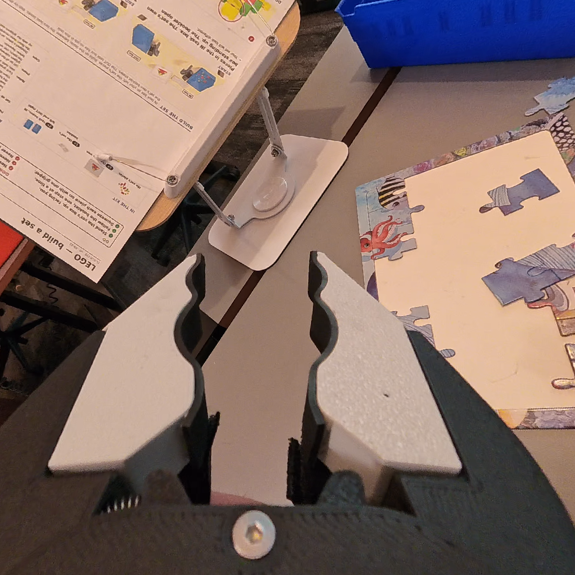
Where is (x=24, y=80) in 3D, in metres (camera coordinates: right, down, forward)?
(-0.294, -0.229, 0.365)

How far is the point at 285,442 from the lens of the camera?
1.226 feet

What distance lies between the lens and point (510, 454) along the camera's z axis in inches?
2.64

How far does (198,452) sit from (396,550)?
4.3 cm

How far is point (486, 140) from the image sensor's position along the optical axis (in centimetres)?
41.5

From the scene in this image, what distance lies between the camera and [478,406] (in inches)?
2.99

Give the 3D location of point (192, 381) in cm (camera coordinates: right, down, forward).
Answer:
(-2.2, 2.1, 7.5)

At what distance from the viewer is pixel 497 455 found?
6.7 centimetres

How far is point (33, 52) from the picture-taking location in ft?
1.202

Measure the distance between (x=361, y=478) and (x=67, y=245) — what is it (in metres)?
0.412

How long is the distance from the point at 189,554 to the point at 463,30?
1.813 feet

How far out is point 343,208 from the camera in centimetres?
47.3

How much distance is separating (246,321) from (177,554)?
42.8 cm

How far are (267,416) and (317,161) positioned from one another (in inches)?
14.45

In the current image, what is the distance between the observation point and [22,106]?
364 millimetres

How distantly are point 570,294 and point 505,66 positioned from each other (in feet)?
0.973

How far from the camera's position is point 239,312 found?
0.484 m

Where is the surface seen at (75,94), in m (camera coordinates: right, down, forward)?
(-0.241, -0.216, 0.373)
